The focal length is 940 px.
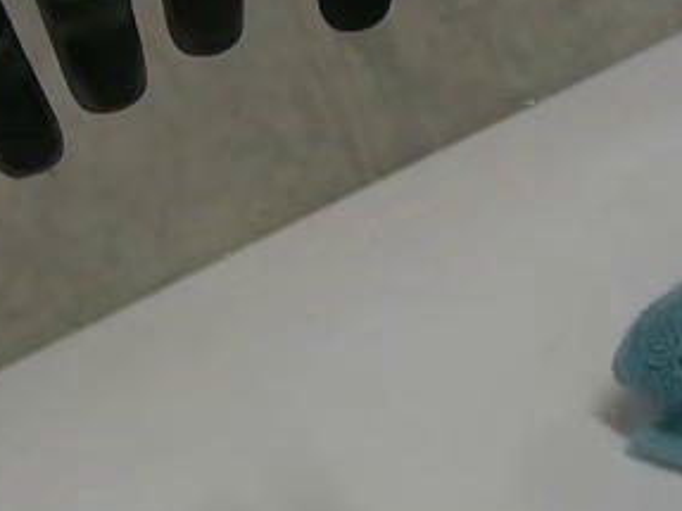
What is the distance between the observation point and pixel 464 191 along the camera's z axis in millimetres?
636

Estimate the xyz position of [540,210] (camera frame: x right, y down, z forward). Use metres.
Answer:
(0.120, -0.026, 0.564)

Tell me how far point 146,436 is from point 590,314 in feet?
0.75

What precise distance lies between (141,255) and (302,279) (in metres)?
0.14

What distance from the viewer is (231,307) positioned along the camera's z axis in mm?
590

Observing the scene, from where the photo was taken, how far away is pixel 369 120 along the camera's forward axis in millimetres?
711

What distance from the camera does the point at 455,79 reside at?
73.1 centimetres

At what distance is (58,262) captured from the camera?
64.5 centimetres

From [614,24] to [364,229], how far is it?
0.30 m

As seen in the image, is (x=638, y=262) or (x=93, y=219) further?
(x=93, y=219)

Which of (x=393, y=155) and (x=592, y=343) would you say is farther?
(x=393, y=155)

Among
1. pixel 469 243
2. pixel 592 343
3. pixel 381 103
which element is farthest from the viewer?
pixel 381 103

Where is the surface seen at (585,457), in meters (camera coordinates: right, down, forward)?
(0.092, 0.075, 0.339)

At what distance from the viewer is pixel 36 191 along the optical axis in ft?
2.07

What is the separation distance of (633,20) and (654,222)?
1.099ft

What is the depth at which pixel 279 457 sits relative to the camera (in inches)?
16.17

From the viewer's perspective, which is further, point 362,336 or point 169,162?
point 169,162

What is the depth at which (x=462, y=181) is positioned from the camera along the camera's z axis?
651 mm

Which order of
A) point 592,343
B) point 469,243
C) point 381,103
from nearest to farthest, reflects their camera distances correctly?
1. point 592,343
2. point 469,243
3. point 381,103

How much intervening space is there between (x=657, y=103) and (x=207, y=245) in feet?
1.09

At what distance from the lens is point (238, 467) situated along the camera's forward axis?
1.357ft

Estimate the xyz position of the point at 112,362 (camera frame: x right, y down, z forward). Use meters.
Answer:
(-0.140, 0.067, 0.578)

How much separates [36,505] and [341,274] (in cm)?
22.4
